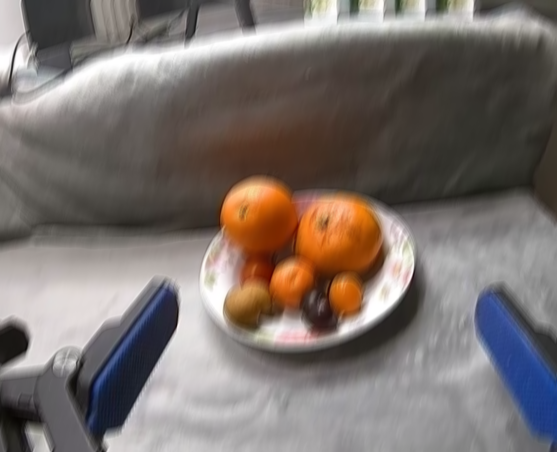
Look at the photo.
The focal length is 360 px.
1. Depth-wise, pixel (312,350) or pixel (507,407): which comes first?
Pixel (507,407)
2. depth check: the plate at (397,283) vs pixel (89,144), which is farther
Pixel (89,144)
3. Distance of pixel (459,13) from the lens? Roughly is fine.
39 centimeters
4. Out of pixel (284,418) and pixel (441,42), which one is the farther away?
Pixel (441,42)
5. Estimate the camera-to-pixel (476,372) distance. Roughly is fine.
21 centimeters
